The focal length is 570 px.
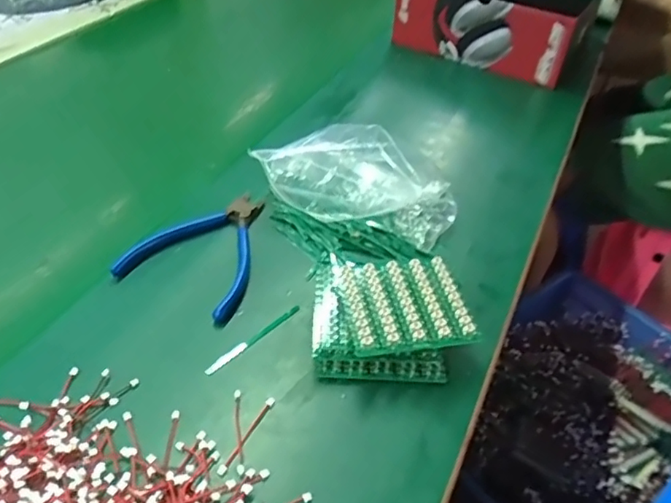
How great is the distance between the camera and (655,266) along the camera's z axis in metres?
1.18

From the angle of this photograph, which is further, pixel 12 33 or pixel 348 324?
pixel 12 33

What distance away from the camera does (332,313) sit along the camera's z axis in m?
0.41

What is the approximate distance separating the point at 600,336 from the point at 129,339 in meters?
0.82

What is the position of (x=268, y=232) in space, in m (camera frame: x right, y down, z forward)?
(-0.060, -0.016, 0.507)

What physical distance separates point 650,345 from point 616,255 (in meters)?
0.27

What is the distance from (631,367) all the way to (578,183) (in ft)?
1.13

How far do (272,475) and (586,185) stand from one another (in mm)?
913

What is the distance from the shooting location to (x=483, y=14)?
2.389 ft

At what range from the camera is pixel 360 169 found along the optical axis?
54.2cm

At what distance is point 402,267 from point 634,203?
0.82 m

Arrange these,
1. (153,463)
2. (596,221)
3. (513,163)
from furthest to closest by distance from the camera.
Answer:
(596,221) > (513,163) > (153,463)

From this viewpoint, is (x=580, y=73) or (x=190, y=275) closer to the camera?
(x=190, y=275)

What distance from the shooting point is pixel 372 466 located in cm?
34.9

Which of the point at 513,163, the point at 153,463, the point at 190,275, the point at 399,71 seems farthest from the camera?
the point at 399,71

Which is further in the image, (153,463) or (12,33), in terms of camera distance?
(12,33)

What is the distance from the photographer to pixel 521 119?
702mm

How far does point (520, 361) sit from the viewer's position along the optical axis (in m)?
0.86

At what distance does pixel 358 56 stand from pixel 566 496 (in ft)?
3.61

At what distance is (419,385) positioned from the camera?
1.287 feet

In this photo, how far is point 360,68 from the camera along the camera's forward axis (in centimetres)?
146.3

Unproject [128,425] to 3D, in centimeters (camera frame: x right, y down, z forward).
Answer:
(-13.0, 10.9, 36.0)

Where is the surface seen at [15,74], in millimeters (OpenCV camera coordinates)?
(-541, -299, 971)
